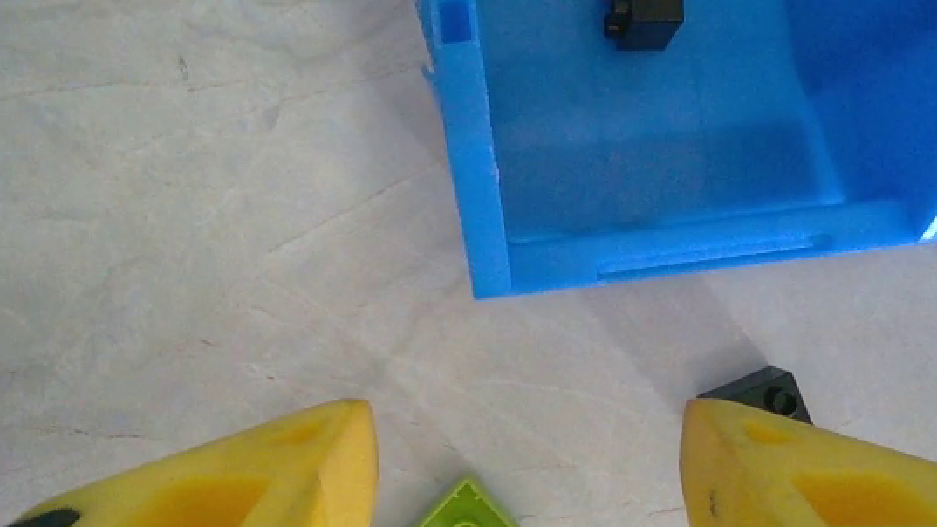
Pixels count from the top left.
The way the small black block near (770, 390) must go, vertically in the frame, to land at the blue tray near (871, 79) is up.
Sideways direction for the small black block near (770, 390) to reach alignment with the gripper, in image terms: left.
Direction to move the gripper sideways, away from the blue tray near (871, 79): left.
